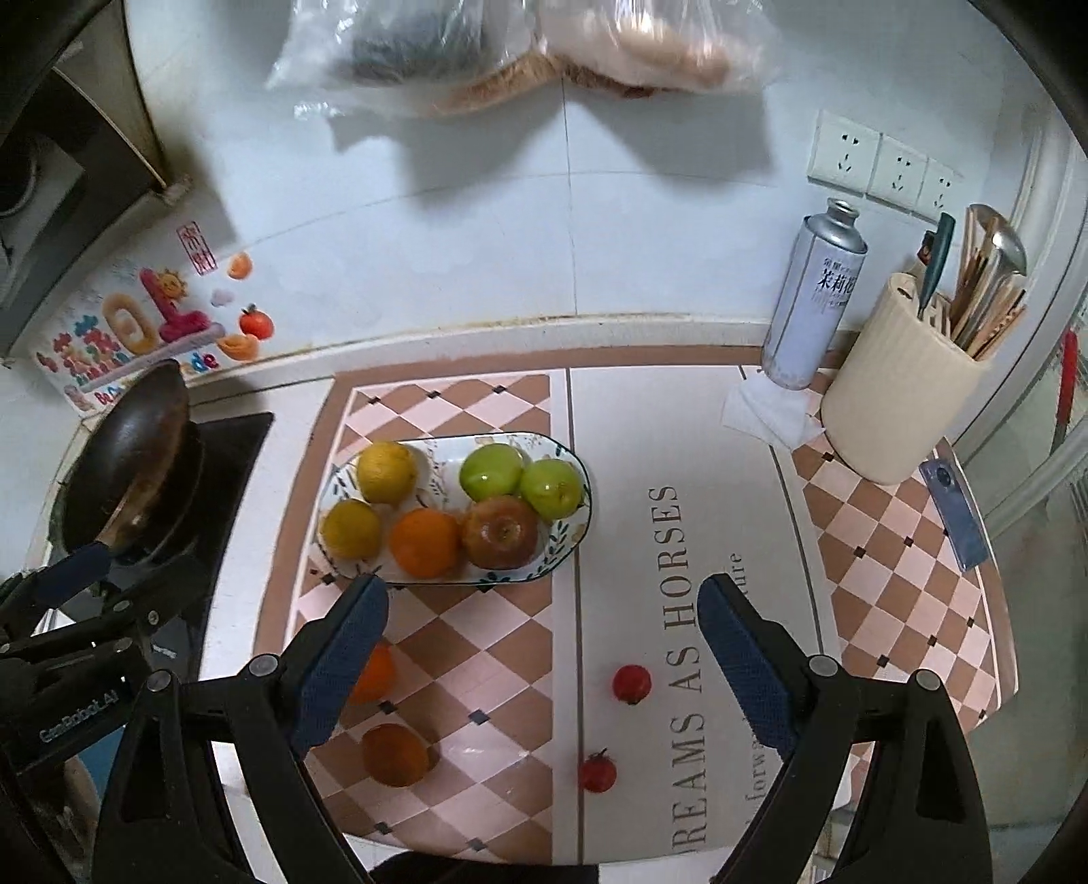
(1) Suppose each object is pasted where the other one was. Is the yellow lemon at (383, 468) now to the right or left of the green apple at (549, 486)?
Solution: Right.
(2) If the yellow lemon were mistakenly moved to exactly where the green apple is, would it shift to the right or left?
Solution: Right.
